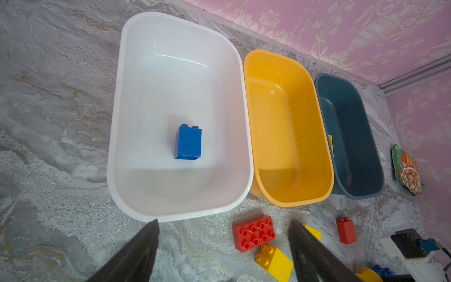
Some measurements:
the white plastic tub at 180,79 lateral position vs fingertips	Left 6.9 cm.
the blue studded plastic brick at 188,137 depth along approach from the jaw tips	13.6 cm.
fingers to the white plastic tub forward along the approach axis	22.2 cm.
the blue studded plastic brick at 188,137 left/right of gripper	Left.
